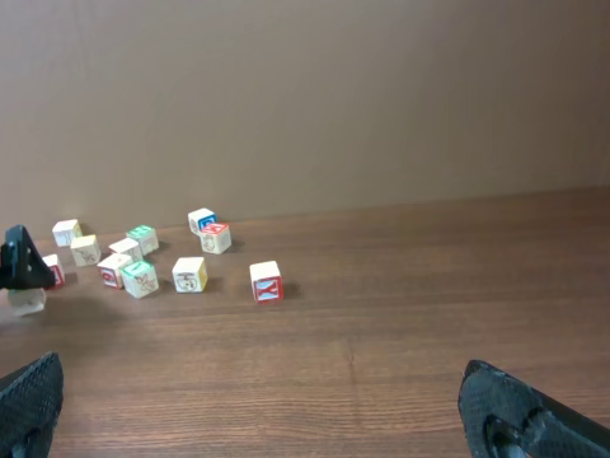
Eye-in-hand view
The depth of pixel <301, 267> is 20in.
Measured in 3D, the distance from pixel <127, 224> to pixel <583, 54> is 27in.
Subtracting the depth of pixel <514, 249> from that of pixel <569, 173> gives 6in.
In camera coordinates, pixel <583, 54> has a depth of 23in.
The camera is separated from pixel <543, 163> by 25in.
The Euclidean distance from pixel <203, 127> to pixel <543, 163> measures 20in.
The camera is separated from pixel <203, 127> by 22in.
